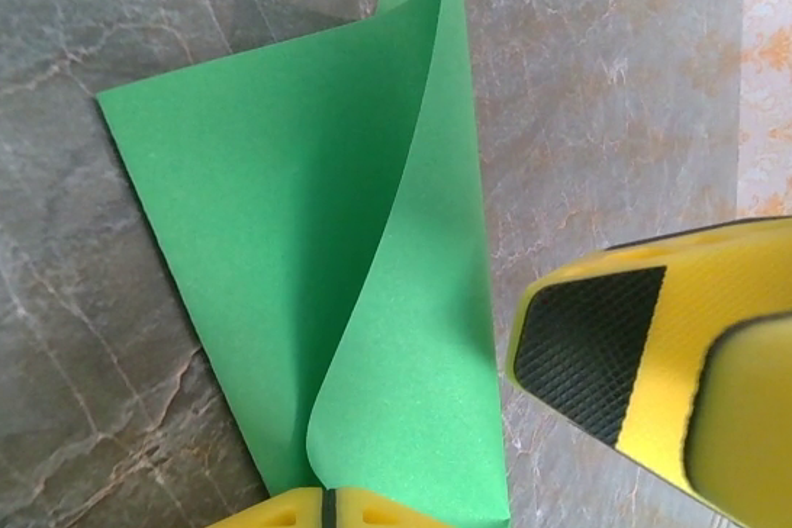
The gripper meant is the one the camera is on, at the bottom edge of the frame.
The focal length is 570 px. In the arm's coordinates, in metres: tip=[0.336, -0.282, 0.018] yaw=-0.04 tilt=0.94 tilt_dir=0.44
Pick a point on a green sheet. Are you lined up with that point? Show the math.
Green sheet: pixel (303, 170)
Going straight down, the gripper lands at: (297, 506)
Error right in the picture ≈ -0.004 m
Error up in the picture ≈ 0.056 m
Picture right, in the arm's axes = (cos(yaw), sin(yaw)) = (cos(-0.04), sin(-0.04)) = (0.999, -0.040)
Picture up, in the arm's axes = (-sin(yaw), cos(yaw)) = (0.040, 0.999)
Move = error right * picture right + error up * picture up = -0.004 * (0.999, -0.040) + 0.056 * (0.040, 0.999) = (-0.002, 0.056) m
Target = tip + move = (0.336, -0.282) + (-0.002, 0.056) = (0.334, -0.226) m
Length of the move = sqrt((-0.002)^2 + 0.056^2) = 0.056 m
Lined up (within 0.02 m)? 0.056 >= 0.02, so no
